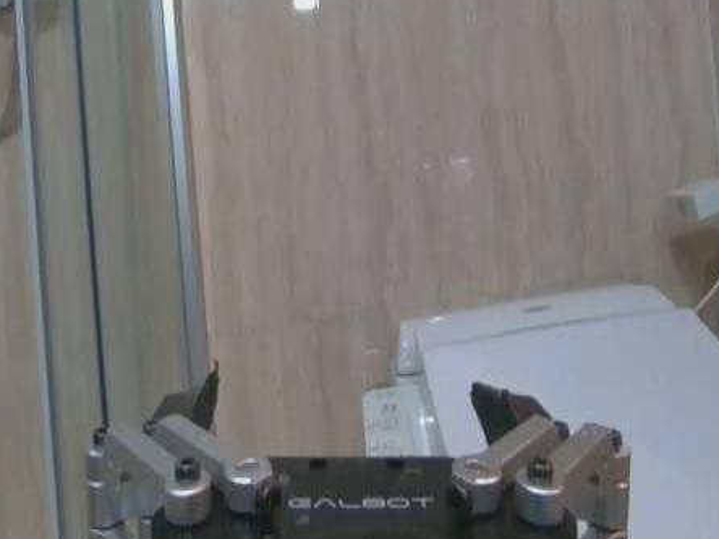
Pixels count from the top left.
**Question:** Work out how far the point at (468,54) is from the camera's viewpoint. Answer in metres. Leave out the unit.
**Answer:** 1.010

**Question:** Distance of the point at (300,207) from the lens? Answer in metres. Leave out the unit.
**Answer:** 0.980

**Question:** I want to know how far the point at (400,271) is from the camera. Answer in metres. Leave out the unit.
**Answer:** 0.982

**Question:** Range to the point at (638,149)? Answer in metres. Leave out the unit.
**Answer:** 1.004

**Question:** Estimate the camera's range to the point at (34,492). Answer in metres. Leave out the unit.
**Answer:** 0.974

